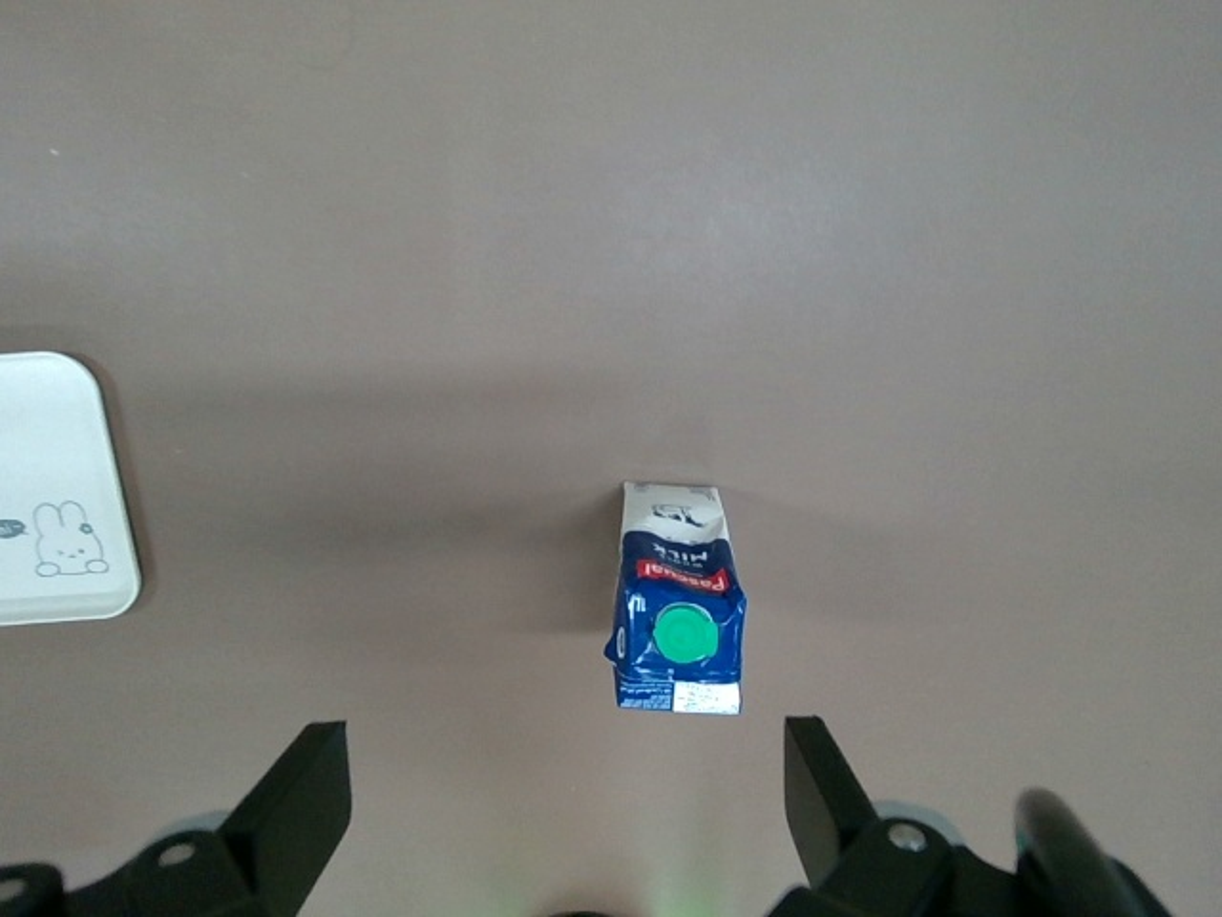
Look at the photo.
(1) Not the length, the width: how wide is the green cap seen at (684,631), in centimetres?
Solution: roughly 3.4 cm
(2) Say the depth of the green cap seen at (684,631). Use centimetres.
Solution: roughly 40.5 cm
